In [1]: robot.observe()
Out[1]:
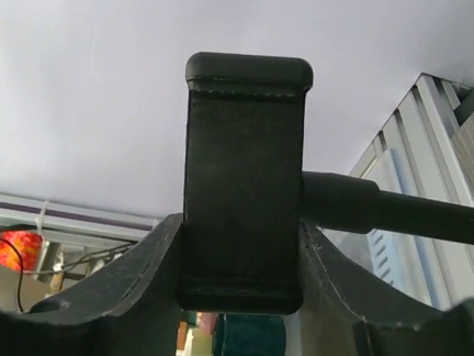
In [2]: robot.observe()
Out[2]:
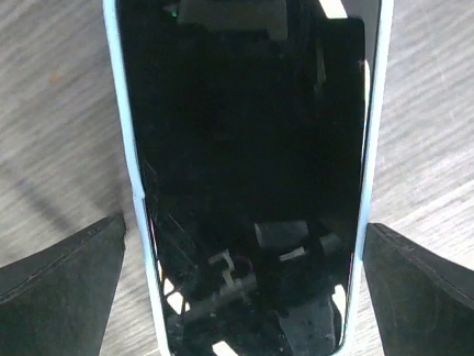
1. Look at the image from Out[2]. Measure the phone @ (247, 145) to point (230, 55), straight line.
0.028 metres
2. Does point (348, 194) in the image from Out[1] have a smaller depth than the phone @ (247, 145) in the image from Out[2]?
no
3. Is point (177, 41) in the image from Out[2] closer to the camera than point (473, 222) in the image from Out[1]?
yes
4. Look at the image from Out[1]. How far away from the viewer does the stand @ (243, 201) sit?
0.129 metres
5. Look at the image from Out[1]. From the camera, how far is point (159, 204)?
0.521 metres
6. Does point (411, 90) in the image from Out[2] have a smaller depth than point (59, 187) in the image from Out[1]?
yes
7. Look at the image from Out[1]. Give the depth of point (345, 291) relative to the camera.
0.082 metres
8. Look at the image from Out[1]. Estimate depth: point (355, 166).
0.456 metres
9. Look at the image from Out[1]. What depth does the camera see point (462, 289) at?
0.269 metres
